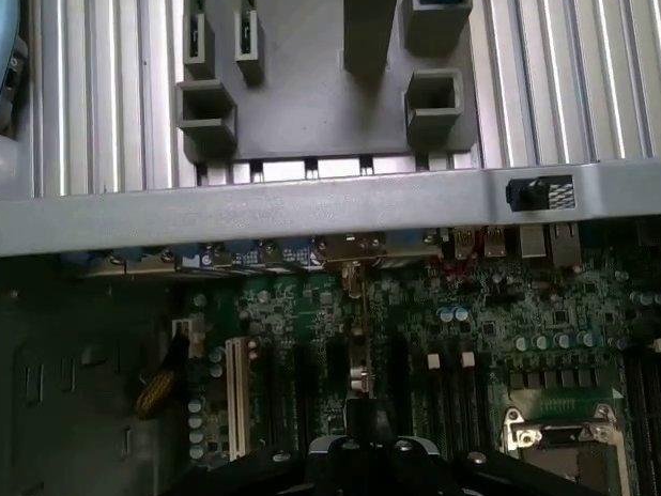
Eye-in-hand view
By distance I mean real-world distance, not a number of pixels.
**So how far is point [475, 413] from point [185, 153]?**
roughly 261 millimetres

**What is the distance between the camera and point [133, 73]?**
Estimated at 318 millimetres.

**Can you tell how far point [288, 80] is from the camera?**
That's 305 millimetres.

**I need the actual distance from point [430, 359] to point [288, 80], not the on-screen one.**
It comes to 215 millimetres.

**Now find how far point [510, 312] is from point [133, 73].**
Straight line: 320 millimetres.

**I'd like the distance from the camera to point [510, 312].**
Roughly 265 millimetres from the viewpoint.

